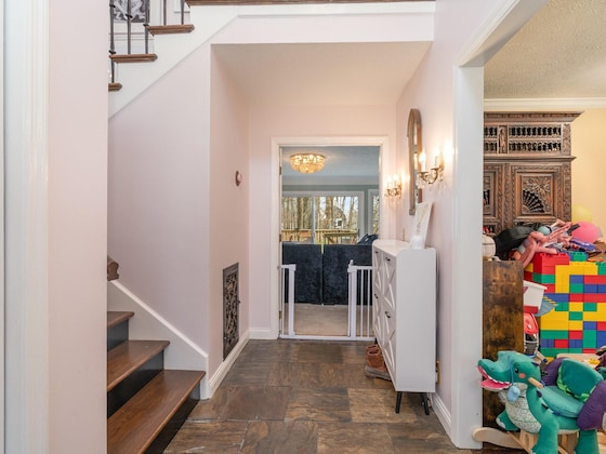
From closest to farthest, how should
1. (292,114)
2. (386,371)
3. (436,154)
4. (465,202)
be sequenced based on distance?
(465,202), (436,154), (386,371), (292,114)

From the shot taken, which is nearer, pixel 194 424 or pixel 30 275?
pixel 30 275

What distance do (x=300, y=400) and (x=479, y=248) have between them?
1604 mm

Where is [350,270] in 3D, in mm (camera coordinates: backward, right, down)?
(-3657, 519, 480)

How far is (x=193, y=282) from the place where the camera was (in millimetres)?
2421

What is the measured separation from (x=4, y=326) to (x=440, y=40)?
8.57ft

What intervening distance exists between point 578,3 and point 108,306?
3.66 m

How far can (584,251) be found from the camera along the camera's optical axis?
2434 mm

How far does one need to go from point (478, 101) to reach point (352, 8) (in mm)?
1220

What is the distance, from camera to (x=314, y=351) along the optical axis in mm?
3281

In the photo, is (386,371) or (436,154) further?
(386,371)

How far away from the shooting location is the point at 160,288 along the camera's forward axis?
96.3 inches

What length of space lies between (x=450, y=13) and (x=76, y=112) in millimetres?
2095

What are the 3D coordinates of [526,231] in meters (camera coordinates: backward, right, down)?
(-2.59, 1.76, 0.04)

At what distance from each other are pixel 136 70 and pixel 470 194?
7.86 feet

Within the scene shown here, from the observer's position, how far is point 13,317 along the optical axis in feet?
3.24

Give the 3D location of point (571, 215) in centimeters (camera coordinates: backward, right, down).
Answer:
(-326, 269, -11)

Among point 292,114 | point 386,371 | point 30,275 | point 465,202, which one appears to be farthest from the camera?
point 292,114

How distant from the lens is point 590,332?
7.65ft

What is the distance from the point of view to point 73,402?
46.8 inches

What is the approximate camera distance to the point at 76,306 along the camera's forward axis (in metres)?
1.19

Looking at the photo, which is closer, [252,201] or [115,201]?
[115,201]

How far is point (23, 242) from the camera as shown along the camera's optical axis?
994mm
